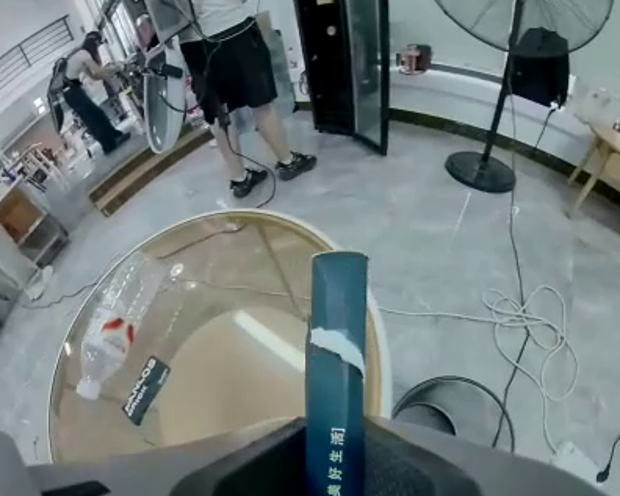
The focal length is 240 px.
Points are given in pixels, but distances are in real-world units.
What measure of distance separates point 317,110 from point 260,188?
0.80 metres

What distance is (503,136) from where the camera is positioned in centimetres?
126.0

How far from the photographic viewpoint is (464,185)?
3.531 feet

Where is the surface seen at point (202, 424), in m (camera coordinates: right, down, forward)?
(-0.249, 0.374, 0.405)

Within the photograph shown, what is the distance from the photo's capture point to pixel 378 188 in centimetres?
115.4

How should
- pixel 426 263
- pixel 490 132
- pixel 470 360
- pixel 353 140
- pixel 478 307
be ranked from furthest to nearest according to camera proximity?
pixel 353 140 > pixel 490 132 > pixel 426 263 > pixel 478 307 > pixel 470 360

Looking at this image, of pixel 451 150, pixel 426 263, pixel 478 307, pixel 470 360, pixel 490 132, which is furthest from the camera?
pixel 451 150

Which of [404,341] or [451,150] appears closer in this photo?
[404,341]

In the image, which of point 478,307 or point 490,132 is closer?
point 478,307

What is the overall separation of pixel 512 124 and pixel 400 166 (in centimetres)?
86.4

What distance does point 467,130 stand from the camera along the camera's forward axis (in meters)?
1.42

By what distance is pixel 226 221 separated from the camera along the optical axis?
451 millimetres

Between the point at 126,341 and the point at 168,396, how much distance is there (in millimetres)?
301

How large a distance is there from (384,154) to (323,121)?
2.087ft

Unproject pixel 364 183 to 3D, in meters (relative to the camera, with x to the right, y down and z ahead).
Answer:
(0.271, -0.335, 1.202)

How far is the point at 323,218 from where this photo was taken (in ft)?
3.50

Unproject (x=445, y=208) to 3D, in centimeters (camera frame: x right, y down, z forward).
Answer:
(60.1, -19.6, 97.5)

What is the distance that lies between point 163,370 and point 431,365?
0.64 m

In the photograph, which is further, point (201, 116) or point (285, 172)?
point (201, 116)

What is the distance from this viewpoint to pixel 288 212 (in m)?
1.15

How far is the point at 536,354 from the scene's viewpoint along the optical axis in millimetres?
482

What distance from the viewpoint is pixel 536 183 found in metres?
1.02

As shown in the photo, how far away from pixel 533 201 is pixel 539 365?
2.942 ft
